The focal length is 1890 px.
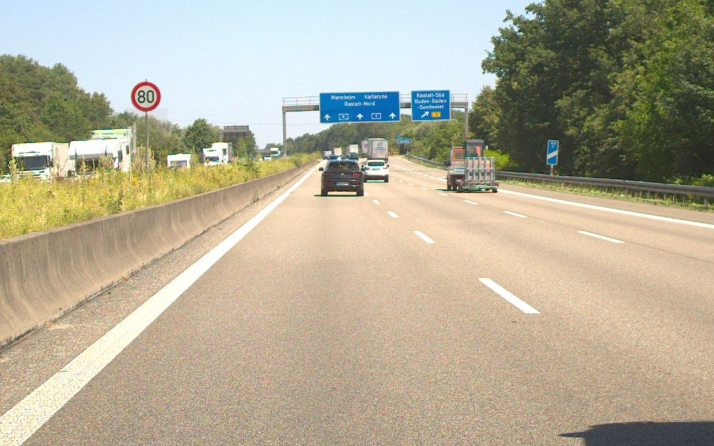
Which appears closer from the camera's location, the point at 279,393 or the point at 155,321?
the point at 279,393

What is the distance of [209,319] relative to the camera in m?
19.4

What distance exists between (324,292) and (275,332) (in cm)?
586

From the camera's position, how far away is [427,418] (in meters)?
11.7

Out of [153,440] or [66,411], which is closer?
[153,440]

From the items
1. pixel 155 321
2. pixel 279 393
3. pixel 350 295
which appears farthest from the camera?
pixel 350 295

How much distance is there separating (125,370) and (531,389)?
3.20 metres

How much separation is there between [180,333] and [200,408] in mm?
5546

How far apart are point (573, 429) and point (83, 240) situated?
35.3ft

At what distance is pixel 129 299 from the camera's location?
22083 mm

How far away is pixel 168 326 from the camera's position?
1845 cm

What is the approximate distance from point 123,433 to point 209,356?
179 inches

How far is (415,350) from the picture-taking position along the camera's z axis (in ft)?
53.6

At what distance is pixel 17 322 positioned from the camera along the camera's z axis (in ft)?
52.4

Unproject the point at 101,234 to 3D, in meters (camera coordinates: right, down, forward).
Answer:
(-3.08, 0.14, 22.68)

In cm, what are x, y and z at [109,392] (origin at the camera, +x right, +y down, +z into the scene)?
(-170, 116, 1300)

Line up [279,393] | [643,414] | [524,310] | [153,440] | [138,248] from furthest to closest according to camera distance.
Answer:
[138,248]
[524,310]
[279,393]
[643,414]
[153,440]

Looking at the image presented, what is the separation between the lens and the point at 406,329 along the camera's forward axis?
60.1 ft

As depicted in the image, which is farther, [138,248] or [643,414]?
[138,248]

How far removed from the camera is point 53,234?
67.4 feet

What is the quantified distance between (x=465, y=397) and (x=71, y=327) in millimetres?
6293

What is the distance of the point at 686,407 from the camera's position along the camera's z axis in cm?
1230

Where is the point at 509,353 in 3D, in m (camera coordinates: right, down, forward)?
(1.28, 1.09, 15.91)
